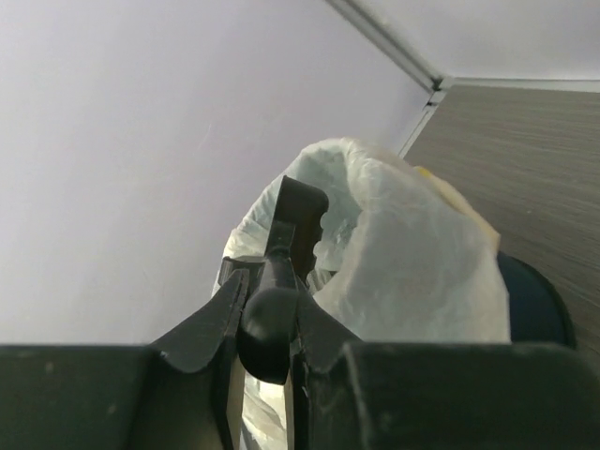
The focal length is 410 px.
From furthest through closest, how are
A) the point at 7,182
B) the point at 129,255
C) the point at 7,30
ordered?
the point at 129,255 → the point at 7,182 → the point at 7,30

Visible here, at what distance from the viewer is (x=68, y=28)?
55.9 centimetres

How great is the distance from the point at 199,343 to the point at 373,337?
0.19 m

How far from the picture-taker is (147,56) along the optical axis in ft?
1.99

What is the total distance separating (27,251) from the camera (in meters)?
0.64

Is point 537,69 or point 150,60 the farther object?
point 150,60

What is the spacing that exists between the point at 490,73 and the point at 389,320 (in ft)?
1.75

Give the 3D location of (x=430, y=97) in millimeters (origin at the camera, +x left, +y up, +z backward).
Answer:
(-249, 243, -794)

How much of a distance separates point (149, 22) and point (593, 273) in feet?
2.10

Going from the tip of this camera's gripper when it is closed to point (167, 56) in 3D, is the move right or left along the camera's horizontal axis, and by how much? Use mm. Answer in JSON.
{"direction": "left", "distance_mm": 193}

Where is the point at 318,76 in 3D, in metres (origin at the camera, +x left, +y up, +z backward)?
(-0.031, 0.258, -0.710)

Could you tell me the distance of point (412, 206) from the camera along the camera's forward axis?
288 millimetres

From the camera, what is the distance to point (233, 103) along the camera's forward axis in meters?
0.68

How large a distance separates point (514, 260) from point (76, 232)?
64.6 cm

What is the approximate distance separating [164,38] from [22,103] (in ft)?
0.76

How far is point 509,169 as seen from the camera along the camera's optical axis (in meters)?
0.53

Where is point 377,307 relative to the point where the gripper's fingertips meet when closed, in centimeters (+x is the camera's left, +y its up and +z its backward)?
(-6.1, -3.2, -11.0)

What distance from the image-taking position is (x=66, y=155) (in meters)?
0.61

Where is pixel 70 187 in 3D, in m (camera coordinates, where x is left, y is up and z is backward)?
(0.373, 0.060, -0.633)

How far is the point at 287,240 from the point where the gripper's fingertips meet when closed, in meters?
0.04

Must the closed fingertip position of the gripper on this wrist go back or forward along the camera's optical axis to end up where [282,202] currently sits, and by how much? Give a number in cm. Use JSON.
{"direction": "forward", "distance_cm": 5.0}

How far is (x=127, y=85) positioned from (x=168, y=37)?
0.10 metres

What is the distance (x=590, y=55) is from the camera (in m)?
0.48

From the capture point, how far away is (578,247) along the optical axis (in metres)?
0.42

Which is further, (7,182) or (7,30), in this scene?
(7,182)

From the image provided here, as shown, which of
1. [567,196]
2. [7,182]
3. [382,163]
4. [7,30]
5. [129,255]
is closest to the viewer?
[382,163]

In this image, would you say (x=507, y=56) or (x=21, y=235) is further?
(x=21, y=235)
